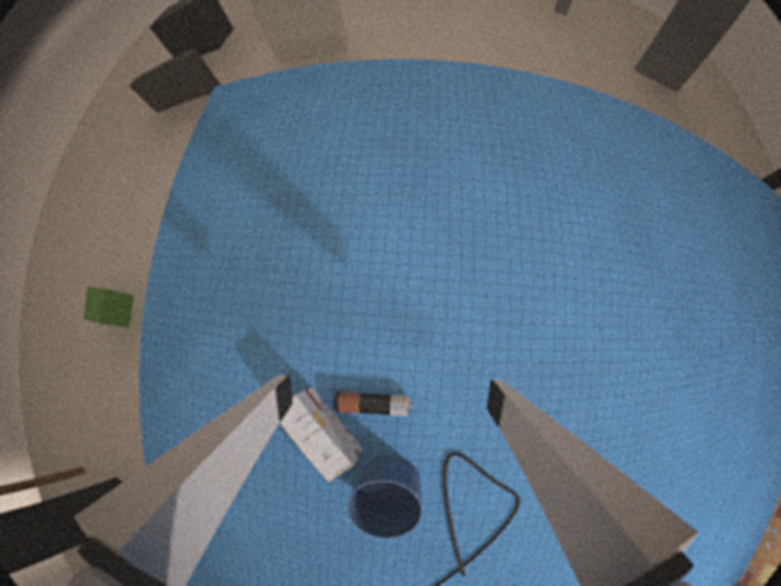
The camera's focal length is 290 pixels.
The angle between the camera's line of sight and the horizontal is 80 degrees.
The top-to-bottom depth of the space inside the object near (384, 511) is 41 millimetres.
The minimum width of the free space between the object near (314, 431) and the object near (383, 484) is 11 millimetres.
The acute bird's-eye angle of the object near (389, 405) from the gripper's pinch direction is 0 degrees.
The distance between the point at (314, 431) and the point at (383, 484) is 72 millimetres.
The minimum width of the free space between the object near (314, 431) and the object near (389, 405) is 5 millimetres.
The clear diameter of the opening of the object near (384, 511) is 44 millimetres.
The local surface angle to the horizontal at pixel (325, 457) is 0 degrees.
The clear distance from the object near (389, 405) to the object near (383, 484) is 33 millimetres.
